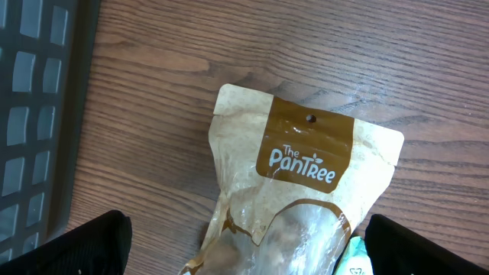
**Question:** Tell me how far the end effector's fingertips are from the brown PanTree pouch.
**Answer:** 3.9 in

